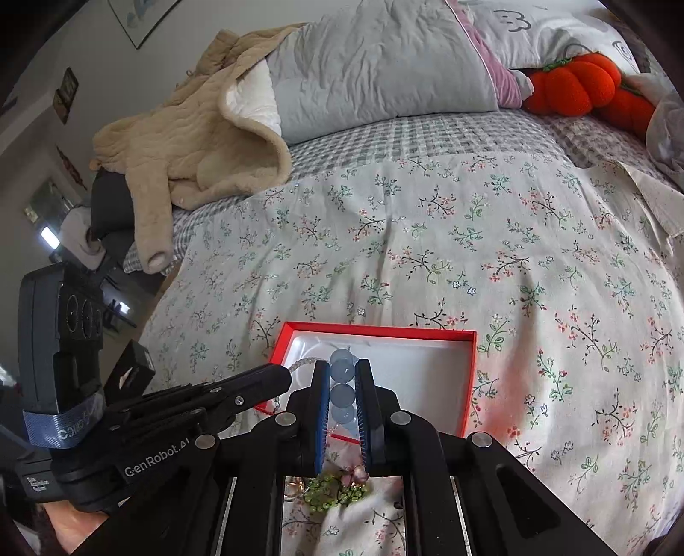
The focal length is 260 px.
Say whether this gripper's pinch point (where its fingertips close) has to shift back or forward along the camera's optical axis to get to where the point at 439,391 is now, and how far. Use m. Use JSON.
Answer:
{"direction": "forward", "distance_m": 0.045}

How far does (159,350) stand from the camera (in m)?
0.419

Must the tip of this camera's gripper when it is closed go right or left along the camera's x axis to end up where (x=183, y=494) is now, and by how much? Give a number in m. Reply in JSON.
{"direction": "left", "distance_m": 0.041}

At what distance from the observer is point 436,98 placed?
1.442 ft

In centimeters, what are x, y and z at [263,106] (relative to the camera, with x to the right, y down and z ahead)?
(-20.3, -49.7, 51.5)

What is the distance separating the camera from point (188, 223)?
0.676 meters

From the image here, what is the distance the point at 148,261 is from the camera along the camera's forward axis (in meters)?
0.679

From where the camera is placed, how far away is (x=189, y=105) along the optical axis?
648mm

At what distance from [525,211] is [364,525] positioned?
40.6 centimetres

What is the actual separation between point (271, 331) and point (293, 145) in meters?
0.616

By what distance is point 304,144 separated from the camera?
650mm

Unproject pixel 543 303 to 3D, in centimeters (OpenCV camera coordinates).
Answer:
(19.4, 0.2, 20.2)

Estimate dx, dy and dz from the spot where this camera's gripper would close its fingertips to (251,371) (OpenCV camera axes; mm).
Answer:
(-56, 6, 18)

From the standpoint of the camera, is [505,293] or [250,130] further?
[250,130]

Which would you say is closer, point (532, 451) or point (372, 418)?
point (372, 418)

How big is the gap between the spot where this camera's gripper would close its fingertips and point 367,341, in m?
0.096

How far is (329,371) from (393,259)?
227mm

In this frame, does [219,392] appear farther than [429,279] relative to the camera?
No

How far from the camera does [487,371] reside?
0.204 m

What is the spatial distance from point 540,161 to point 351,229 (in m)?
0.332

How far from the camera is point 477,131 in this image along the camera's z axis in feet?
1.268

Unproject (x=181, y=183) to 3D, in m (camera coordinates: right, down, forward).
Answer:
(-0.615, -0.446, 0.792)

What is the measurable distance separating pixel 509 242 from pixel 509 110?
490mm

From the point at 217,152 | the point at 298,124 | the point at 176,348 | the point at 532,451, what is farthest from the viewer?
the point at 217,152

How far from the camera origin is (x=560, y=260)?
0.724 ft

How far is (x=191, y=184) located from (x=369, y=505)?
104.6cm

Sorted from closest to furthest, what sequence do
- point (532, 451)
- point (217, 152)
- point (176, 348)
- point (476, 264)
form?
point (532, 451)
point (476, 264)
point (176, 348)
point (217, 152)
